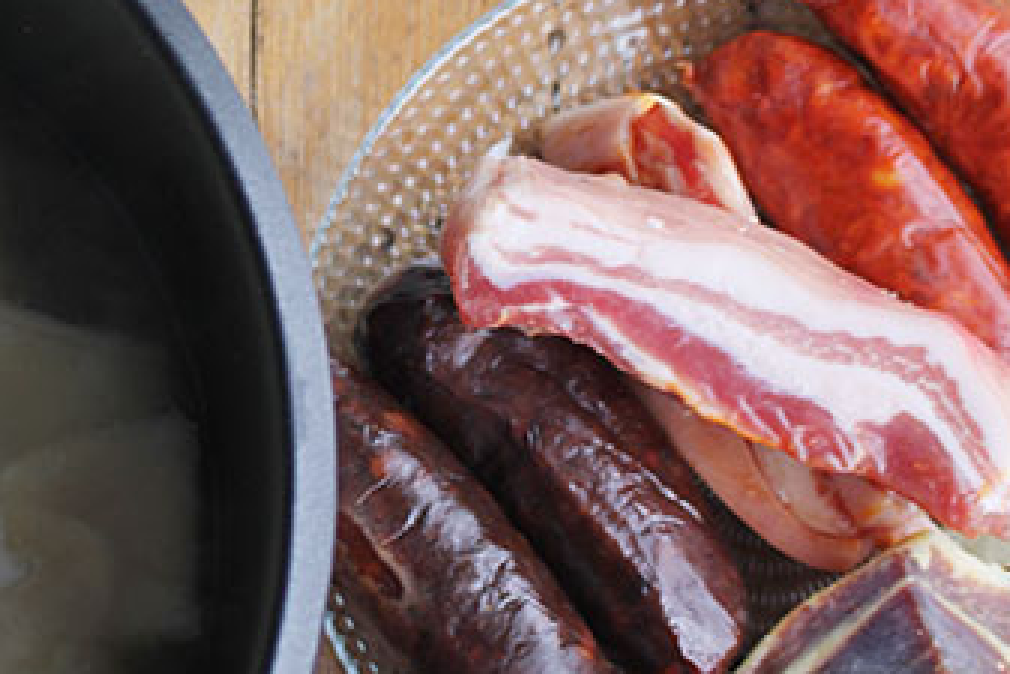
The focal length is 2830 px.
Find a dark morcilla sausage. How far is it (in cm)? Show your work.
Position in the image: (570, 477)
Edges: (394, 280), (729, 663)
Apparent span = sqrt((729 - 394)**2 + (663 - 280)**2) = 509 px
Real span ~ 9.4 cm
Distance from the camera = focal length * real span / apparent span = 2830 * 9.4 / 509 = 52.3 cm
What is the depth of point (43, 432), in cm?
50.3
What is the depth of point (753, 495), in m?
0.536
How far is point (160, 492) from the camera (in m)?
0.504
